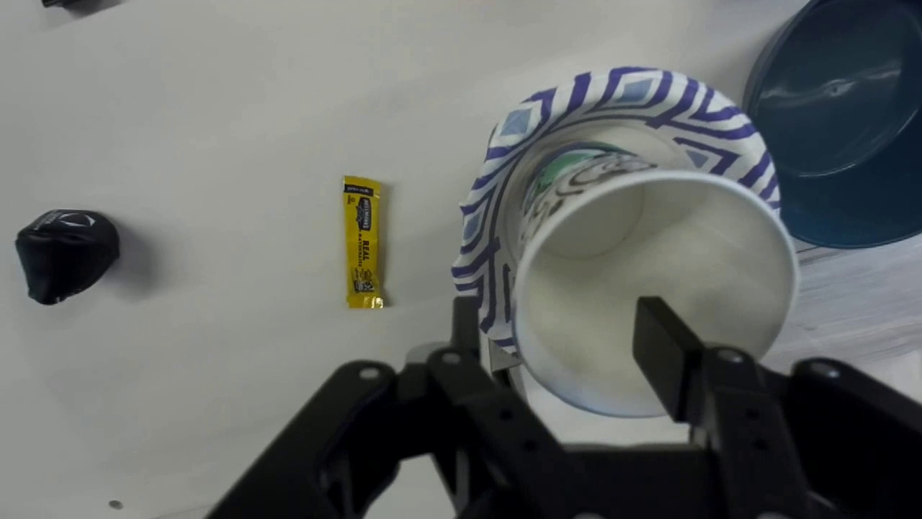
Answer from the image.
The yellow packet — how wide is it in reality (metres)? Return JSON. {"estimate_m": 0.027}
